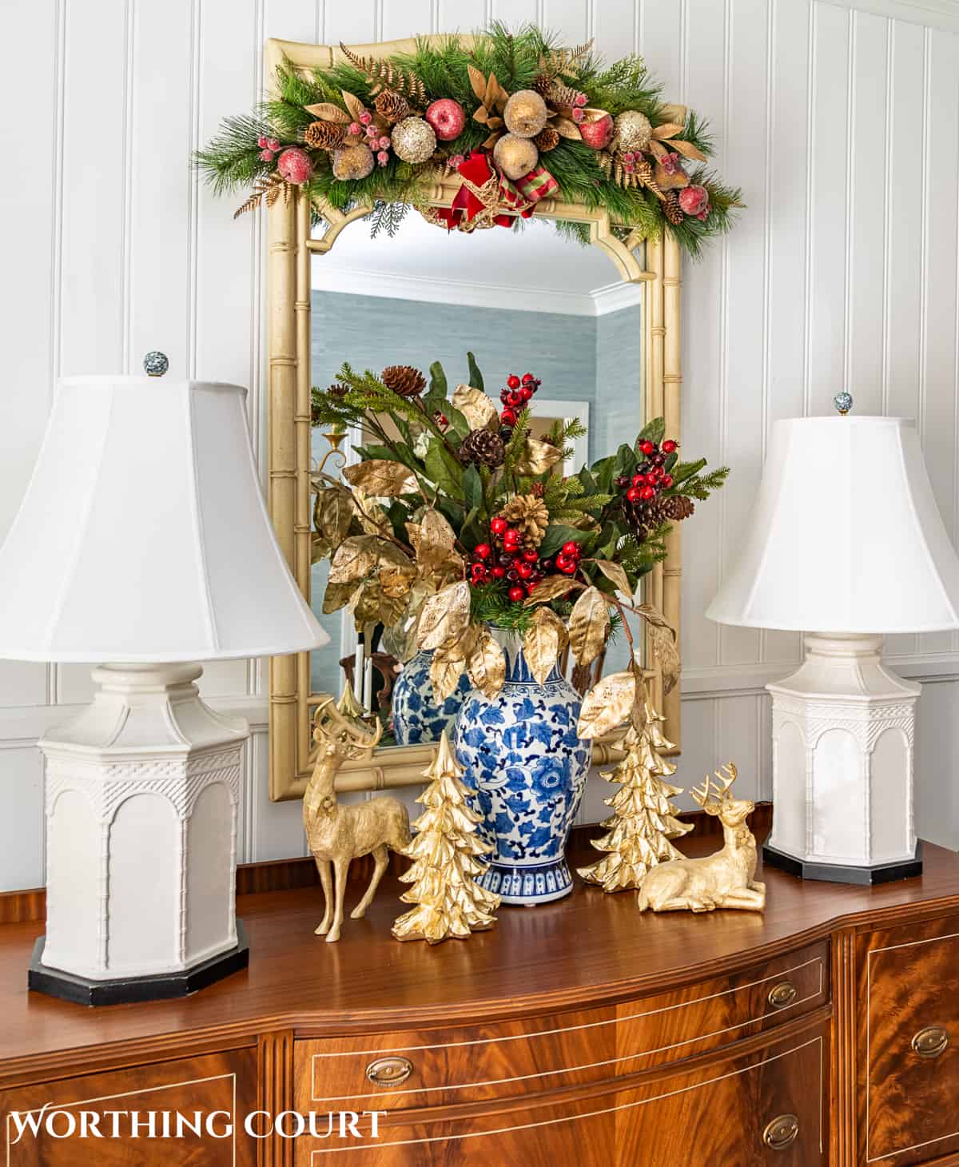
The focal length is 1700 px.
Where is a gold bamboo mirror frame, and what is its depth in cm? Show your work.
Position in the image: (294, 433)
Edge pixels: (364, 789), (411, 42)
Span in the image = √((411 - 364)² + (789 - 42)²) = 748 px
Real span ≈ 114.0 cm
Distance from the camera = focal length · real span / span in the image = 1700 · 114.0 / 748 = 259.1 cm
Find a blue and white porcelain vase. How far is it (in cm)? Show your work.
Position in the image: (524, 776)
Edge pixels: (517, 636), (531, 905)
Span in the image = √((531 - 517)² + (905 - 636)²) = 269 px
Real span ≈ 38.7 cm
Distance from the camera = focal length · real span / span in the image = 1700 · 38.7 / 269 = 244.6 cm
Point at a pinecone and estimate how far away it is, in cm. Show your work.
Position in the image: (656, 512)
Edge pixels: (626, 519), (692, 505)
Span in the image = √((692 - 626)² + (519 - 505)²) = 67 px
Real span ≈ 9.7 cm
Distance from the camera = focal length · real span / span in the image = 1700 · 9.7 / 67 = 246.1 cm
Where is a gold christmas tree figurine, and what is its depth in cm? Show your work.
Position in the image: (444, 862)
Edge pixels: (444, 733), (444, 938)
Span in the image = 938 - 733 = 205 px
Real span ≈ 28.5 cm
Distance from the camera = focal length · real span / span in the image = 1700 · 28.5 / 205 = 236.3 cm
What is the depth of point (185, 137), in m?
2.549
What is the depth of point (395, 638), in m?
2.615
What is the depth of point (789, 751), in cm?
268.7
